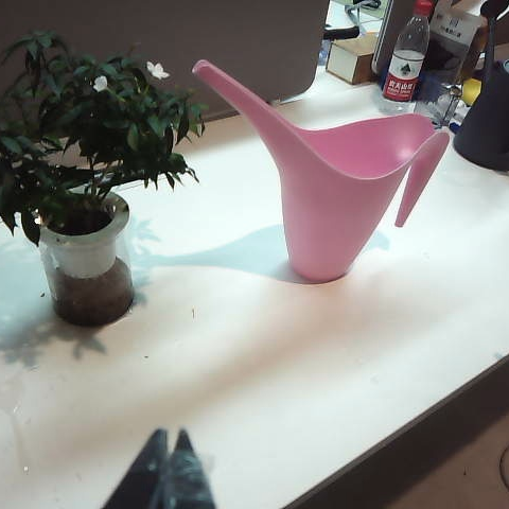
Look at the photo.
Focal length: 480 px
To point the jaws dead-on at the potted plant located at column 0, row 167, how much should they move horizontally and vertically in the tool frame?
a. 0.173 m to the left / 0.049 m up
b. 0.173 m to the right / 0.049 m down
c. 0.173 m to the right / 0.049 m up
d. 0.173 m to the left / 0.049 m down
d
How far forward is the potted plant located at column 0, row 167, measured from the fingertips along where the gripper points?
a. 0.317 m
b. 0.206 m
a
